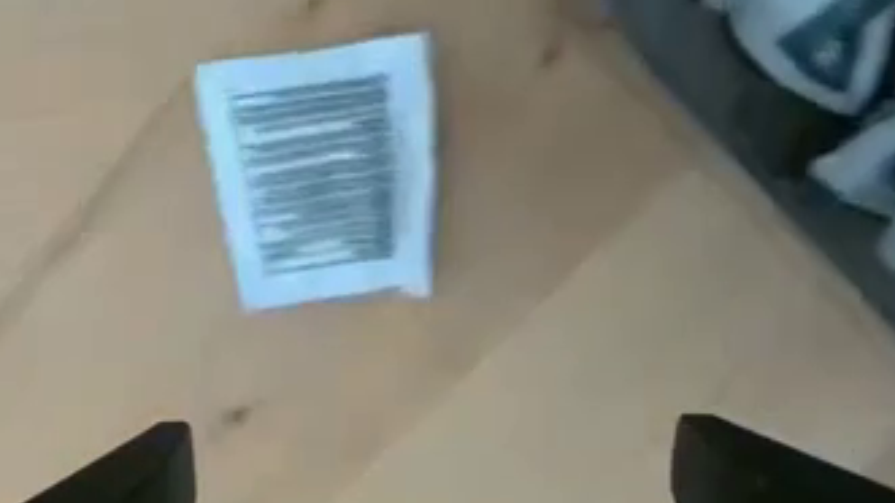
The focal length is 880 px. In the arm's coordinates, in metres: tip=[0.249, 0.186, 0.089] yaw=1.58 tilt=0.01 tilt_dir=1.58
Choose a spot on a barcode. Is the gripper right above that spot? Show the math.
Barcode: at (320, 171)
Spot straight below the gripper: (389, 242)
Gap right in the picture ~ -0.015 m
Gap up in the picture ~ 0.016 m
Picture right, in the arm's axes = (cos(yaw), sin(yaw)) = (cos(1.58), sin(1.58)) = (-0.009, 1.000)
Picture up, in the arm's axes = (-sin(yaw), cos(yaw)) = (-1.000, -0.009)
Move = gap right * picture right + gap up * picture up = -0.015 * (-0.009, 1.000) + 0.016 * (-1.000, -0.009) = (-0.016, -0.015) m
Target = tip + move = (0.249, 0.186) + (-0.016, -0.015) = (0.233, 0.171) m
Distance to move = sqrt((-0.016)**2 + (-0.015)**2) = 0.022 m
Lined up (within 0.02 m)? 0.022 >= 0.02, so no
